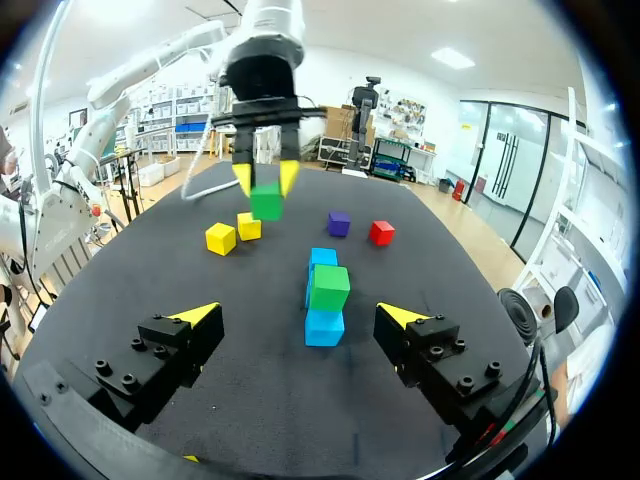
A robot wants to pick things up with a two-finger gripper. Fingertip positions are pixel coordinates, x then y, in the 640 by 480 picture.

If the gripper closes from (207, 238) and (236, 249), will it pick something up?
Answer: Yes

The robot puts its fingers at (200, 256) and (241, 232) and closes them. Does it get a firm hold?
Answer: No

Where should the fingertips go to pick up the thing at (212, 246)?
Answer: [[198, 241], [237, 254]]

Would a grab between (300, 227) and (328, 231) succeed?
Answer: No

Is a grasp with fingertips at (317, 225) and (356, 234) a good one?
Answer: Yes

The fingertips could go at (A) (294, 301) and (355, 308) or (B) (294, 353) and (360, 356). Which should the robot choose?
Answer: A

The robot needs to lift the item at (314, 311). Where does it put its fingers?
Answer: [[297, 305], [353, 309]]

